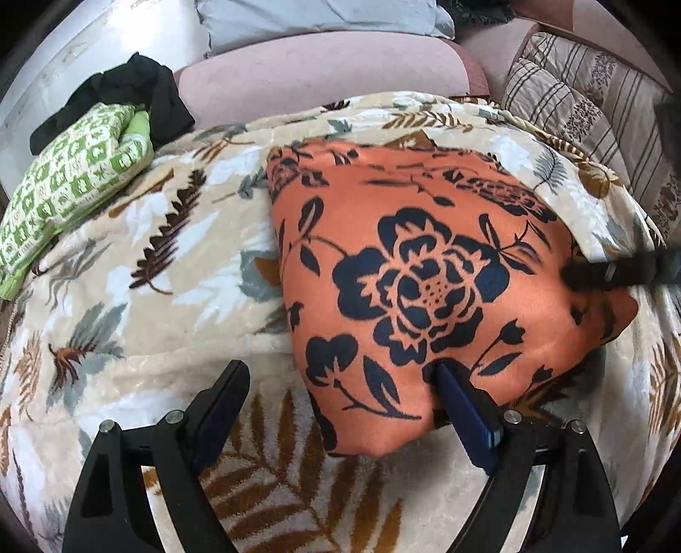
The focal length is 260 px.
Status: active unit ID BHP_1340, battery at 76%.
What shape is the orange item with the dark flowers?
It is roughly square, with soft, puffy sides and pointed corners.
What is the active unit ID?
BHP_1340
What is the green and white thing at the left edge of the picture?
A patterned pillow or cushion.
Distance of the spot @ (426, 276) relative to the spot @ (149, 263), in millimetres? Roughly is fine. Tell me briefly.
approx 262 mm
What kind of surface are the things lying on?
They are on what looks like a bed or sofa covered with a soft, leaf-patterned blanket.
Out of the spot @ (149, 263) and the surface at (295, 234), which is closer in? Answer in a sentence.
I'd say the surface at (295, 234).
